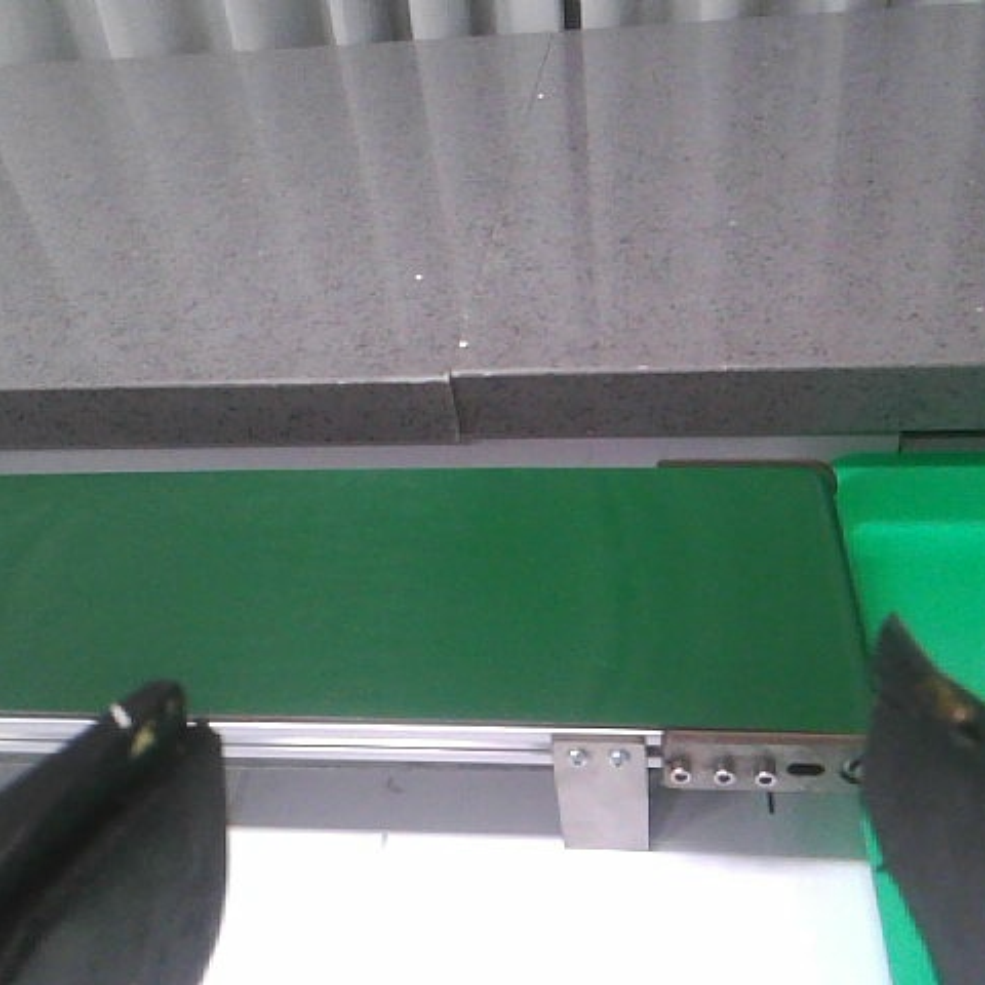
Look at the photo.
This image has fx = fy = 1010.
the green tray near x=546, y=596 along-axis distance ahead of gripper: 10.6 inches
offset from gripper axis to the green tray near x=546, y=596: Right 0.3 inches, down 4.8 inches
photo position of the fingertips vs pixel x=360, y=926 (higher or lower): Higher
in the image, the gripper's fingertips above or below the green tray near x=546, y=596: Below
